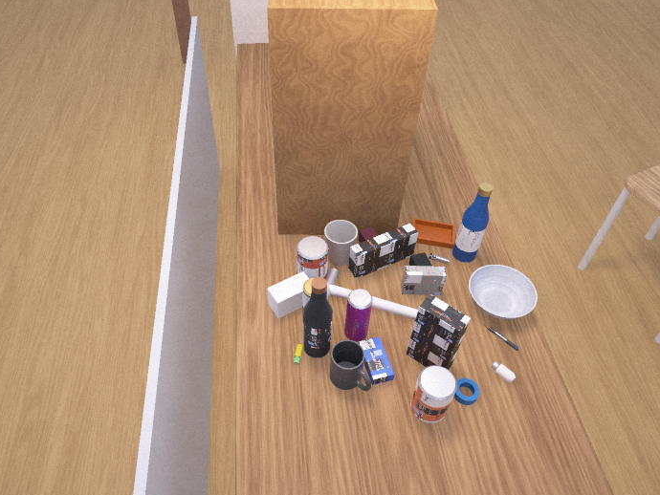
Which is further into the scene, the can seen at column 433, row 394 or the box seen at column 382, row 250? Tell me briefly.
Answer: the box
Looking at this photo, is point column 537, row 256 or the bowl seen at column 502, row 291 farther from where the picture was taken? Tell me briefly.
Answer: Point column 537, row 256 is the more distant one.
Estimate the camera's range to point column 523, row 263. A rough figure will do. Tell me briefly.
Answer: Roughly 7 feet.
Does point column 113, row 303 lie farther from the camera than the bottle seen at column 318, row 320?
Answer: Yep
What's the depth of point column 136, row 358 in this frame? A rough figure will do. Tell me briefly.
Answer: 6 feet, roughly.
which of point column 419, row 225 and point column 429, row 313 does the camera see from farther away
Tell me briefly.
Answer: It's point column 419, row 225.
